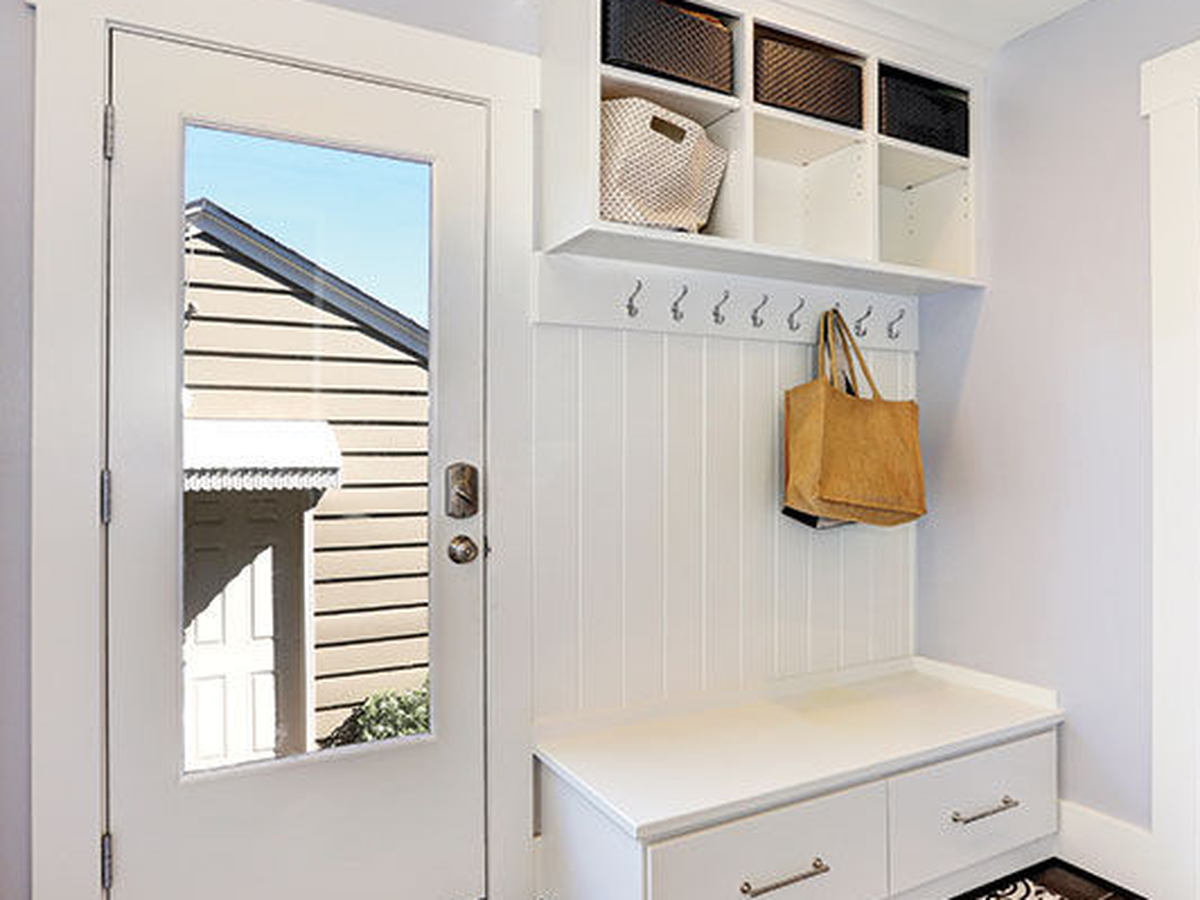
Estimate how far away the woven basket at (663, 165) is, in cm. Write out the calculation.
Endpoints: (650, 100), (650, 228)
True span ≈ 28.2 cm
Span in pixels = 228 − 100 = 128 px
Focal length ≈ 800 px
Depth = focal length × true span ÷ span in pixels = 800 × 28.2 ÷ 128 = 176.2 cm
